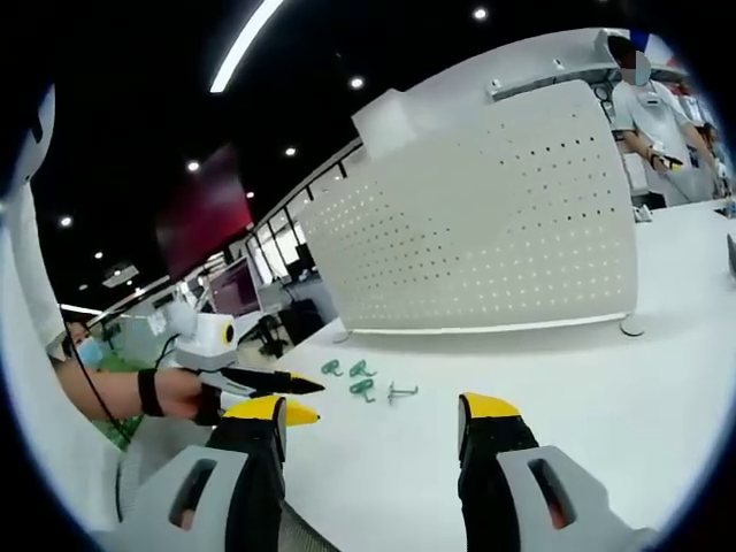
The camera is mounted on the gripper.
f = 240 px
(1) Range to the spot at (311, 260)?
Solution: roughly 307.3 cm
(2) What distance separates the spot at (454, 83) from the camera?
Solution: roughly 196.3 cm
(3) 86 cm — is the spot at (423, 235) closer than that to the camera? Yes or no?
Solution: yes
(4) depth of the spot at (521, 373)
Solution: roughly 28.0 cm
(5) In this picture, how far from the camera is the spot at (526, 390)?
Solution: roughly 24.7 cm
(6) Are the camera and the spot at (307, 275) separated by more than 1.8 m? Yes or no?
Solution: yes
